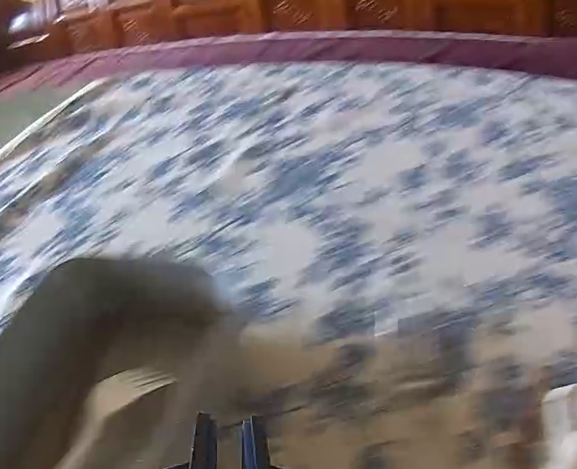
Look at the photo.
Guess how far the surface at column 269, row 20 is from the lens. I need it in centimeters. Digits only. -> 130.5
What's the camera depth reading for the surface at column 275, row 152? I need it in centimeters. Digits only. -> 48.2
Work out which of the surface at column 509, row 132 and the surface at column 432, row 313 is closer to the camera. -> surface at column 432, row 313
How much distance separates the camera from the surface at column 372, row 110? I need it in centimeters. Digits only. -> 53.5
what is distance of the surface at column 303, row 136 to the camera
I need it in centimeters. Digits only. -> 50.1
